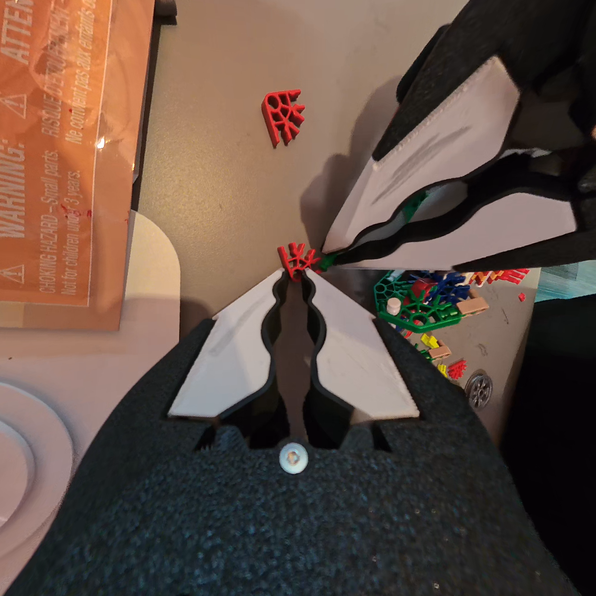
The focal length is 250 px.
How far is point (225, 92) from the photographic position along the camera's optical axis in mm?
128

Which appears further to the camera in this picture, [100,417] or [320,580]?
[100,417]

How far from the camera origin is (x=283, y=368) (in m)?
0.162

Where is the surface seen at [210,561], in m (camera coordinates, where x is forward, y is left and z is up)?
(0.039, 0.014, -0.041)

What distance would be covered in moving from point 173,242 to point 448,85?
125 millimetres

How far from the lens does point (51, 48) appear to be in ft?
0.281

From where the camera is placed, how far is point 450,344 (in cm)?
23.3

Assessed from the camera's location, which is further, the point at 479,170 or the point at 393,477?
the point at 479,170

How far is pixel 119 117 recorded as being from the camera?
0.096 m

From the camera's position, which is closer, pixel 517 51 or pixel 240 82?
pixel 517 51

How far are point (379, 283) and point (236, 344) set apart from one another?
127mm

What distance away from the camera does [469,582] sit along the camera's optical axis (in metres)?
0.037

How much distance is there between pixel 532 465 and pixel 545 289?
8.693ft

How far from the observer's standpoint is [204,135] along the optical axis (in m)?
0.127

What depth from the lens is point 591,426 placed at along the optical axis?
0.234m

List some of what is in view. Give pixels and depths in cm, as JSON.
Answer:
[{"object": "grey tabletop", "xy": [225, 193], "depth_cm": 13.4}, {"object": "red connector", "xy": [296, 261], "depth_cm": 15.2}, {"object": "orange printed bag", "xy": [64, 161], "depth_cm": 9.2}]

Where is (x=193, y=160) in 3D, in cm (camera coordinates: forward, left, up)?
(12.6, 5.3, 6.9)

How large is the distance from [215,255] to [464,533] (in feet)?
0.440
